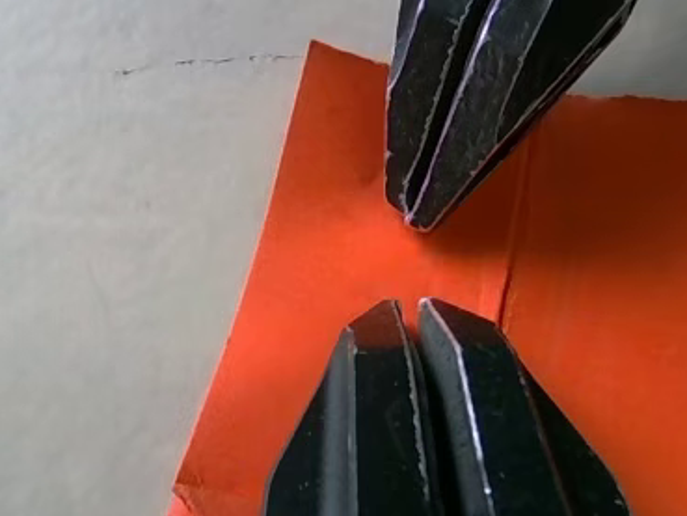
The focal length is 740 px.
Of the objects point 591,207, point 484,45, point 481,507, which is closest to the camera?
point 481,507

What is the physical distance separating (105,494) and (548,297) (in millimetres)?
70

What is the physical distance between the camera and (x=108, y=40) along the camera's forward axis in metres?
0.144

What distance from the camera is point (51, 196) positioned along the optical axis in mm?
126

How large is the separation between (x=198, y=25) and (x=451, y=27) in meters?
0.064

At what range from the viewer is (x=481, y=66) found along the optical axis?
98 millimetres

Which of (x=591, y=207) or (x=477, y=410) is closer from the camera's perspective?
(x=477, y=410)

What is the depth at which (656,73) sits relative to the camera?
0.430 ft

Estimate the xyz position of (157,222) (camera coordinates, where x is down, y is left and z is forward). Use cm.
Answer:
(-0.6, 3.1, 12.2)

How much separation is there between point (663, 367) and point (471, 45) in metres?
0.054

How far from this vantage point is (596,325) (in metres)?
0.109

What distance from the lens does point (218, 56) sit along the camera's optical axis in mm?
140

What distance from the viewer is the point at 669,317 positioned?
0.360 feet

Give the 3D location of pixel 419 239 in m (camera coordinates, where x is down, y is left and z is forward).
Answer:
(-0.003, -0.012, 0.116)

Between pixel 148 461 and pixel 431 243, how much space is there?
0.174ft

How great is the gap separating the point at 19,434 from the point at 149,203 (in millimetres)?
42

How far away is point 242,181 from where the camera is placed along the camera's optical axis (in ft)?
0.410

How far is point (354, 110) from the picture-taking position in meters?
0.130

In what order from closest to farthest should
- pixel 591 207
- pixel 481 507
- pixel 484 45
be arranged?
pixel 481 507
pixel 484 45
pixel 591 207

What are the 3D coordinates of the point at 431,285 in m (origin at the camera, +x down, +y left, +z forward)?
(0.004, -0.013, 0.112)

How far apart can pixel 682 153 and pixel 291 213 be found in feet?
0.219

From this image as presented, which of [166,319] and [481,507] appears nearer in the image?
[481,507]

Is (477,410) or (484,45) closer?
(477,410)
